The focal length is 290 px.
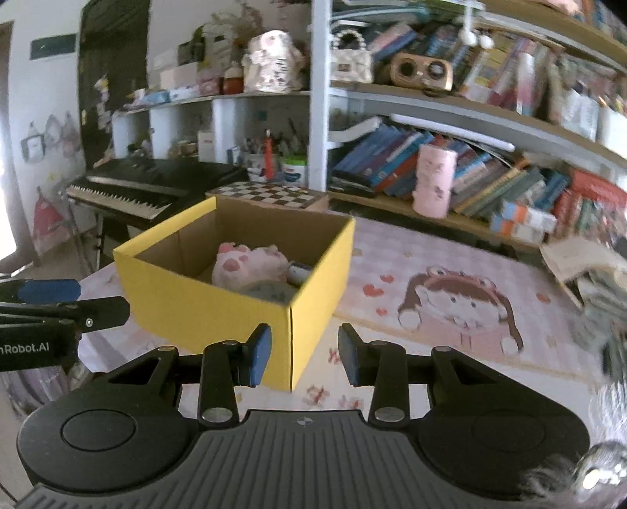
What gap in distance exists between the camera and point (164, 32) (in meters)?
1.05

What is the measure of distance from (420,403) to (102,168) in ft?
4.81

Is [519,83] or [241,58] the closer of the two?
[519,83]

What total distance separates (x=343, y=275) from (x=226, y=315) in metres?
0.20

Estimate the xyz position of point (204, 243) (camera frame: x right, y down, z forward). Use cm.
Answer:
(-15.9, -2.8, 46.1)

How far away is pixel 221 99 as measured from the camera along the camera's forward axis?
85.5 centimetres

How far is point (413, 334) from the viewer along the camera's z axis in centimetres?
35.9

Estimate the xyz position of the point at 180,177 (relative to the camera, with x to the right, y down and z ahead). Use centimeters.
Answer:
(-38.2, -26.0, 84.1)

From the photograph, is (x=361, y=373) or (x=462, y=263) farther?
(x=462, y=263)

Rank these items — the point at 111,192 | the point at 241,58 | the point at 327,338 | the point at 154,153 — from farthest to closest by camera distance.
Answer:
1. the point at 154,153
2. the point at 111,192
3. the point at 241,58
4. the point at 327,338

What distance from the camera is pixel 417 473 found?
0.124 feet

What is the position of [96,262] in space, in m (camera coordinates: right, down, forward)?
(-1.059, 0.014, 1.239)

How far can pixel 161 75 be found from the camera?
1111 millimetres

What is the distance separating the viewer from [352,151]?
741mm

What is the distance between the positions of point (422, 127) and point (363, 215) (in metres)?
0.29

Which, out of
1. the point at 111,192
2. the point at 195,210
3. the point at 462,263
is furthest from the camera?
the point at 111,192

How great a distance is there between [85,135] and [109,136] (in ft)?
1.78

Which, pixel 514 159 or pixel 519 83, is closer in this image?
pixel 519 83

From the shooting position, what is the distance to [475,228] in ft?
1.97

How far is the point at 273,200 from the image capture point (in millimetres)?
656

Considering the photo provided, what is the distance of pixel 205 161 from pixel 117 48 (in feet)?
4.44

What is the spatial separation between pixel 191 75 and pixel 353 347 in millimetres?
1340

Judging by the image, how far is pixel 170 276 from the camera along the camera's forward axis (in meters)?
0.26
